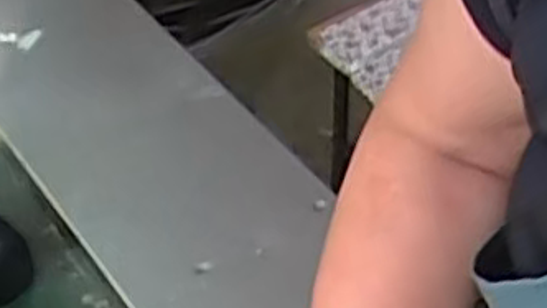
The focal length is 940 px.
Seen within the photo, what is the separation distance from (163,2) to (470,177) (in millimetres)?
1432

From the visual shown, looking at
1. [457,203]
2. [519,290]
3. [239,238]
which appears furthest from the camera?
[239,238]

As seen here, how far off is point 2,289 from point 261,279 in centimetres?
25.1

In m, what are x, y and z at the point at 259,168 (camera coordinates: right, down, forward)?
(-0.015, 0.015, 0.965)

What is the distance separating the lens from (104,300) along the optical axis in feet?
2.905

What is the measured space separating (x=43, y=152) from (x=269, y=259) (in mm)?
275

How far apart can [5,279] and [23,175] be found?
5.02 inches

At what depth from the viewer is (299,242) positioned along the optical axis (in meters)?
0.903

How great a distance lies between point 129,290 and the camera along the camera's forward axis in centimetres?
86.5

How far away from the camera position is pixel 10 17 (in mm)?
1175

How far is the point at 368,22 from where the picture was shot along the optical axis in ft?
4.567

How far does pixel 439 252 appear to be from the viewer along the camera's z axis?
1.568 feet

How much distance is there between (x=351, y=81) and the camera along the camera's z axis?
1374 millimetres

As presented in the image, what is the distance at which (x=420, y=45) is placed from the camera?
1.509ft

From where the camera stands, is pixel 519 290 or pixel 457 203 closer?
pixel 519 290

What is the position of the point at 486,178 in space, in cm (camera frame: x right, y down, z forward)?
(10.6, 1.3, 48.8)

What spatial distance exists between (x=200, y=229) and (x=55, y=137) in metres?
0.207

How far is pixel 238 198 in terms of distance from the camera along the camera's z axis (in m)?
0.930

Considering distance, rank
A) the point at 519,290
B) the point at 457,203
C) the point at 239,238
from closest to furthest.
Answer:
the point at 519,290, the point at 457,203, the point at 239,238

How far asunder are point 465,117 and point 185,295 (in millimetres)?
474

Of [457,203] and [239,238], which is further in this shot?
[239,238]

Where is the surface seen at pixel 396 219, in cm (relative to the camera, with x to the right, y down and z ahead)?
(6.0, 3.3, 47.7)
